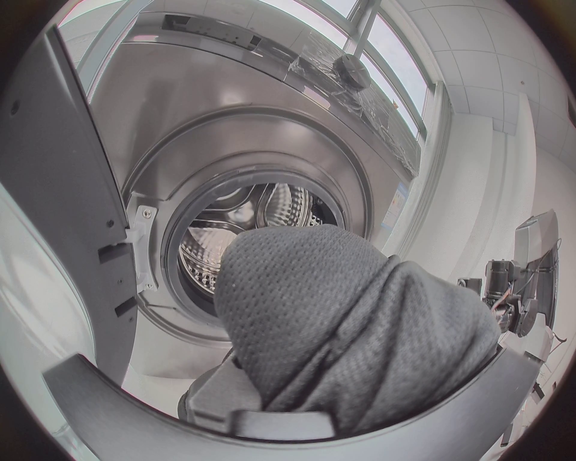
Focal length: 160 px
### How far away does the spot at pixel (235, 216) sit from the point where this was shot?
473 mm, roughly.

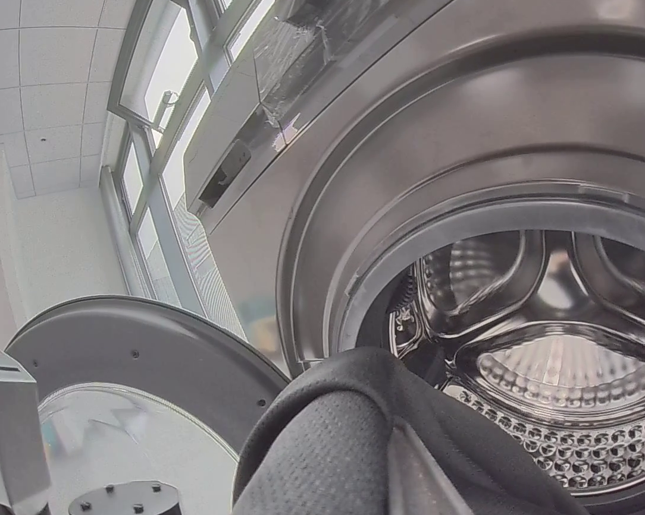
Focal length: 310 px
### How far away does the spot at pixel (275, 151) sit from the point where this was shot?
235 mm, roughly.

